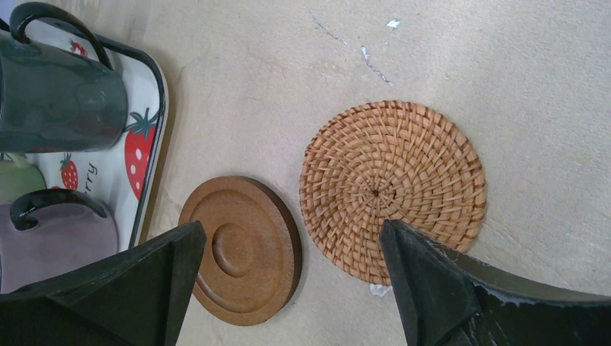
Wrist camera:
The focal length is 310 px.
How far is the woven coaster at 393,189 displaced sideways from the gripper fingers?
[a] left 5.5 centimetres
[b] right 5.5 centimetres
[b] right 5.5 centimetres

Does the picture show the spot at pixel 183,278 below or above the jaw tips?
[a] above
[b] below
[b] below

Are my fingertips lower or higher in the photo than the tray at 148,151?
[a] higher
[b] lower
[b] lower

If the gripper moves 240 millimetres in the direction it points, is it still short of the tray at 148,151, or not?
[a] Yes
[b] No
[b] No

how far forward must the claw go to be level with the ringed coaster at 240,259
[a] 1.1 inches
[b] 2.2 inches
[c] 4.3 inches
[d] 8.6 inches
[a] 1.1 inches

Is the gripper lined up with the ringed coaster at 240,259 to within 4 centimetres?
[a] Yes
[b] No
[b] No

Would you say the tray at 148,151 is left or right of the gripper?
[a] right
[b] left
[b] left

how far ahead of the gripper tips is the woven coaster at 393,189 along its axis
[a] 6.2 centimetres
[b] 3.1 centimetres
[b] 3.1 centimetres

